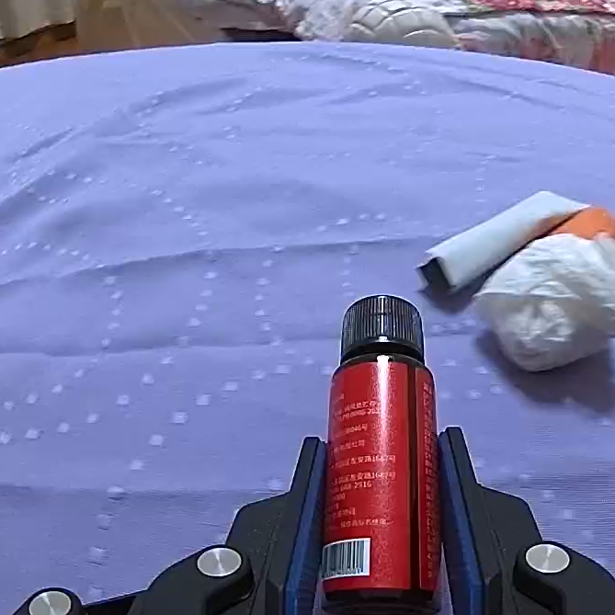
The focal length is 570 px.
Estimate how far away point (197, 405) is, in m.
0.156
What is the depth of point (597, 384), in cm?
17.2
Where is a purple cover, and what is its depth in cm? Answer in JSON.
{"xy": [17, 346], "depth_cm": 16.2}
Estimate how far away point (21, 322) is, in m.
0.170
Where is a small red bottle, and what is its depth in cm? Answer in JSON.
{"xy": [381, 511], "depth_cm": 9.9}
